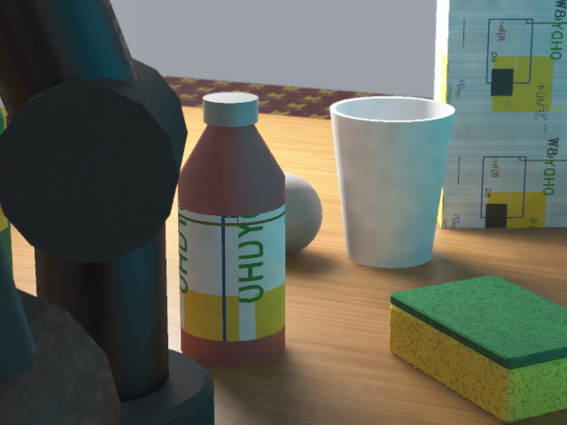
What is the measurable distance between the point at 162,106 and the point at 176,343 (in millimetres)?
222

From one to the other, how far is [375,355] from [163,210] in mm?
230

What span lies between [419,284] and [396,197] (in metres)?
0.06

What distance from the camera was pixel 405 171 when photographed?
90.2 cm

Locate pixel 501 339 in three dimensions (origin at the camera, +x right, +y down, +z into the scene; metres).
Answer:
(0.111, 0.065, 0.703)

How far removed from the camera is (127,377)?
24.65 inches

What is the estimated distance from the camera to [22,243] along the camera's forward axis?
0.98 meters

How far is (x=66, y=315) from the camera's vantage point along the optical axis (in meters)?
0.47

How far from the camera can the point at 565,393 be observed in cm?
70.0

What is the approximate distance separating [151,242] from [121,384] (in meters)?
0.07

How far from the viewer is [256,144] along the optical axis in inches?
29.37

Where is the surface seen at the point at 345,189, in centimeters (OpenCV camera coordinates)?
(4.2, -1.5, 92.6)

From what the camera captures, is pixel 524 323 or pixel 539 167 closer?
pixel 524 323

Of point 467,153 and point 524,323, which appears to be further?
point 467,153

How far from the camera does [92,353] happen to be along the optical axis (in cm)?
47.0

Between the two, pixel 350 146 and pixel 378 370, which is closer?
pixel 378 370

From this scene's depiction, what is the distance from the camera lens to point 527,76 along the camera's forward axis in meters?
0.99

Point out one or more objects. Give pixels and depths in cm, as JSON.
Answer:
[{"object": "sponge", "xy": [485, 343], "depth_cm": 69.7}]
